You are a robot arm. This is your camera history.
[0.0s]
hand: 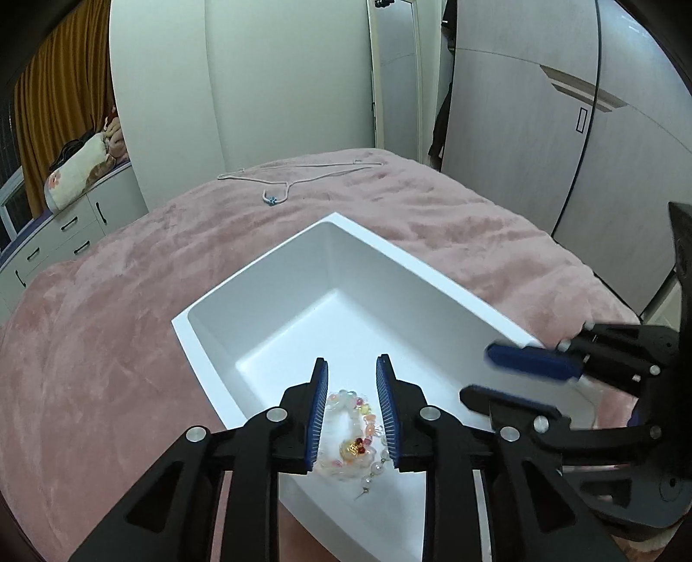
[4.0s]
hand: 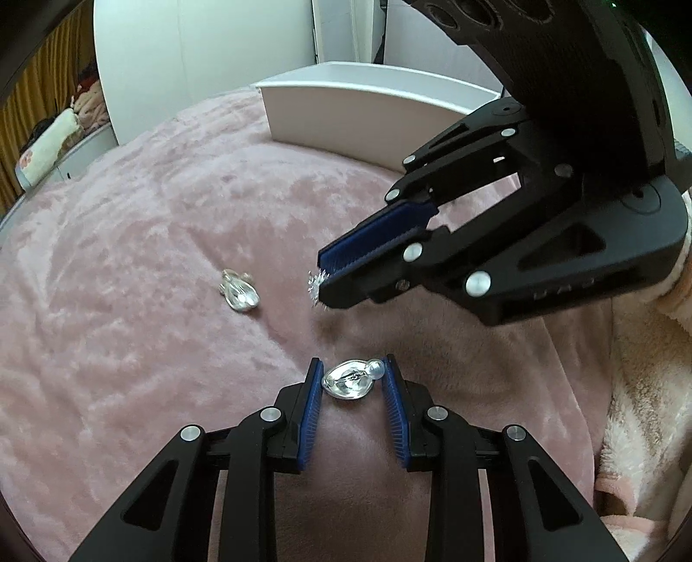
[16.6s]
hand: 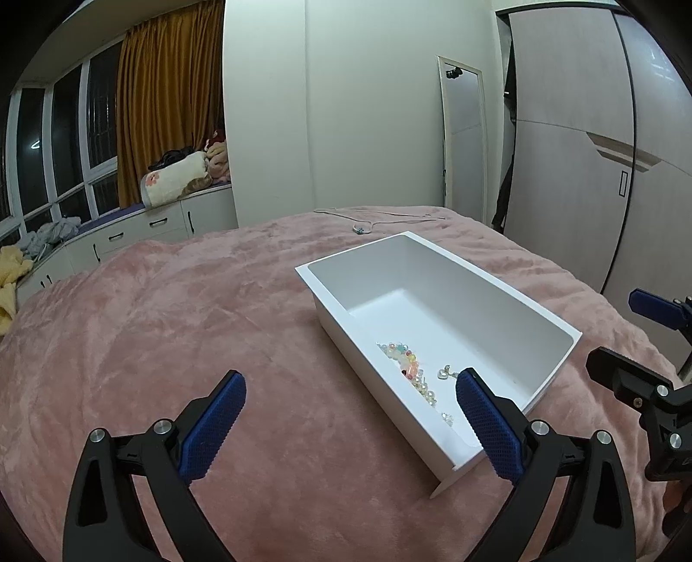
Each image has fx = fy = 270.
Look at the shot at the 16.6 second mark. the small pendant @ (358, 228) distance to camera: 619 millimeters
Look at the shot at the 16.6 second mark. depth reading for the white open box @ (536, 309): 219 millimeters
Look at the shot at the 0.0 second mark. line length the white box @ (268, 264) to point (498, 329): 193 millimeters
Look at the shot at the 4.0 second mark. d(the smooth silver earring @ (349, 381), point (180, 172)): 325 millimeters
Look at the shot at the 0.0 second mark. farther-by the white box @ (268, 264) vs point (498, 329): 69 millimeters
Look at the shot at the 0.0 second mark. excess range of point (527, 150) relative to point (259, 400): 807 millimeters
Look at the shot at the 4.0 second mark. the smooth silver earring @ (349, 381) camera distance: 124 millimeters
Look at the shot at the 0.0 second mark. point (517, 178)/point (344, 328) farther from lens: point (517, 178)
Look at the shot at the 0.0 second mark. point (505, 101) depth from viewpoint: 966 millimeters
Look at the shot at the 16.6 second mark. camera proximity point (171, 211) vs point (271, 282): point (271, 282)
